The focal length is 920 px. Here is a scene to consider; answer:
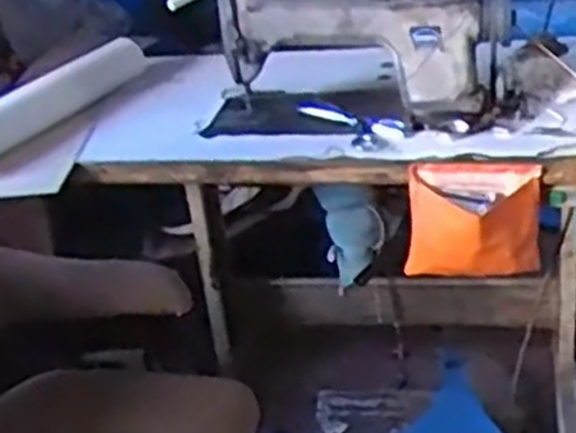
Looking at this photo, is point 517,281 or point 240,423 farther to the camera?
point 517,281

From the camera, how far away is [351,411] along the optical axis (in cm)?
207.2

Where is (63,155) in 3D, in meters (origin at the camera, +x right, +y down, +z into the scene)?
(-0.382, -0.103, 1.586)

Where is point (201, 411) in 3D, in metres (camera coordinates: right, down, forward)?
(-0.137, 0.309, 1.454)

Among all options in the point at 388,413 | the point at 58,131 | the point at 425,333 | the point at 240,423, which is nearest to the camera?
the point at 240,423

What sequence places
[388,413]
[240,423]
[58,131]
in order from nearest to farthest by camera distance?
[240,423], [58,131], [388,413]

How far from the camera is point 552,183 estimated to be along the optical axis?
1432 millimetres

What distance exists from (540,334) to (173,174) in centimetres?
94.0

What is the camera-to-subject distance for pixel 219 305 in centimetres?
236.2

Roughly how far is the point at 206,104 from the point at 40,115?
322mm

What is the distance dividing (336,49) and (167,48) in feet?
1.851

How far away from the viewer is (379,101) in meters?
1.959

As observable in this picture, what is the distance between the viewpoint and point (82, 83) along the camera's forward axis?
1.893 metres

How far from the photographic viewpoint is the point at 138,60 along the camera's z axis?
2022 millimetres

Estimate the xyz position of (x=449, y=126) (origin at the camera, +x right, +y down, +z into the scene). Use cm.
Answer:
(27.3, -15.2, 155.6)

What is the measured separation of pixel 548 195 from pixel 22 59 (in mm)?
1713

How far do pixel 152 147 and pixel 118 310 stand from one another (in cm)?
29.2

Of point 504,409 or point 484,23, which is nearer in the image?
point 484,23

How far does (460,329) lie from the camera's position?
7.377 feet

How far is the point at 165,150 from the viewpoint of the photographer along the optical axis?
164.3cm

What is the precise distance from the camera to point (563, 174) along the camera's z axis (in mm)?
1414

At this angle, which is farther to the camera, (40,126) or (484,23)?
(40,126)

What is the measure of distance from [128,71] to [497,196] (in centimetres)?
89.1
